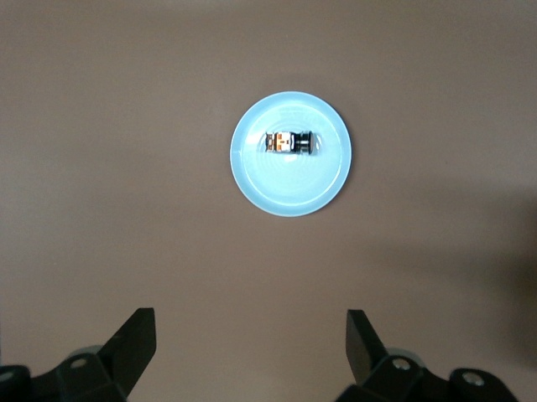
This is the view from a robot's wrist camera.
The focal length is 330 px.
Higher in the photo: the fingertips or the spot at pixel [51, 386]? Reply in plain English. In the photo, the fingertips appear higher than the spot at pixel [51, 386].
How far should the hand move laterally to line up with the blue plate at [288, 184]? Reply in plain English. The horizontal offset in the image from the tool tip to the blue plate is 1.4in to the right.
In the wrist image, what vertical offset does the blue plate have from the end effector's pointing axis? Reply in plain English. In the gripper frame, the vertical correction needed to align with the blue plate is 2.5in up.
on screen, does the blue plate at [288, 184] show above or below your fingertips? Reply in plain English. The blue plate at [288, 184] appears above the fingertips in the camera image.
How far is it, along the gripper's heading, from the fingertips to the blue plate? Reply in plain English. Looking down the gripper's axis, the fingertips are behind the blue plate by 13.7in.
